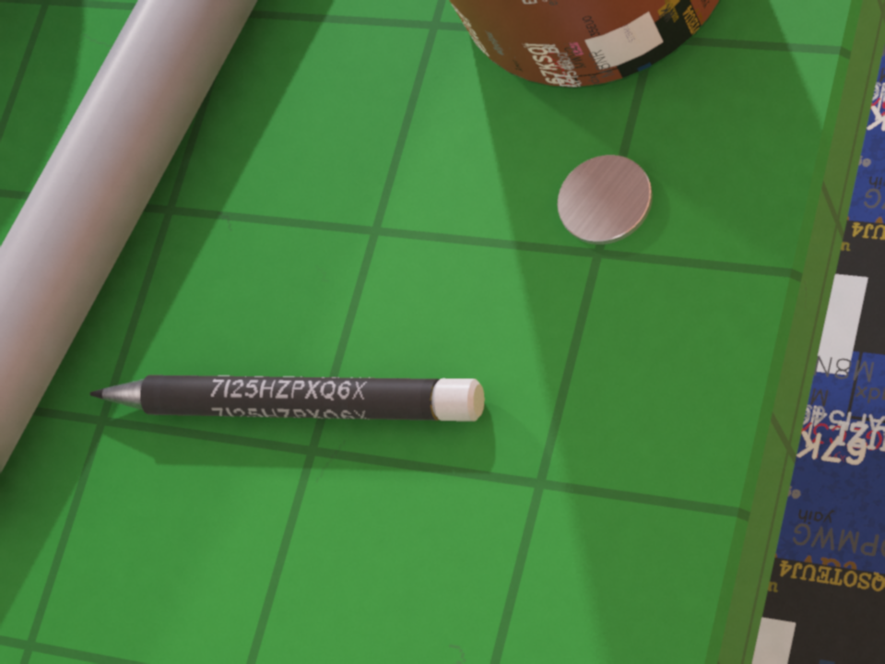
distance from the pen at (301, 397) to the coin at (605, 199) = 3 inches
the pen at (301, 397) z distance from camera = 20 inches
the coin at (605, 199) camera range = 20 inches
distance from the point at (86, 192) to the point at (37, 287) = 1 inch
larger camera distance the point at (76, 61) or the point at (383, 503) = the point at (76, 61)
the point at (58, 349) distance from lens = 21 inches
